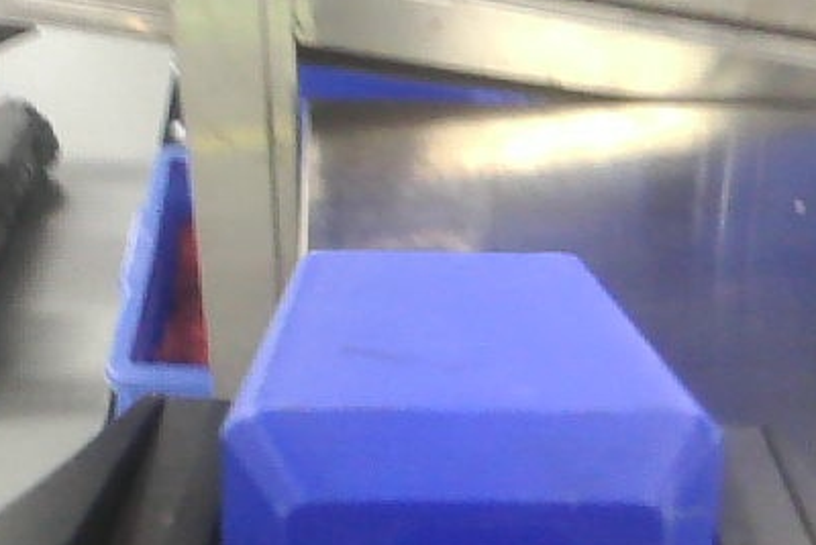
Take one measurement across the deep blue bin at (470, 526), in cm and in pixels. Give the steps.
Physical size ≈ 4.1 cm
Endpoints: (224, 523), (715, 529)
Size in the image = √((715 - 224)² + (529 - 523)²) = 491 px
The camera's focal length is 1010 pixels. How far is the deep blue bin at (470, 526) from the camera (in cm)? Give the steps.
Distance = focal length · physical size / size in the image = 1010 · 4.1 / 491 = 8.4 cm
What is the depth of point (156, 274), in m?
0.882
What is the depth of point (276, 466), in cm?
7.9
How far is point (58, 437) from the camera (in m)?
1.328
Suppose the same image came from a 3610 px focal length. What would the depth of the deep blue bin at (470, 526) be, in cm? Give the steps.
Distance = focal length · physical size / size in the image = 3610 · 4.1 / 491 = 30.1 cm
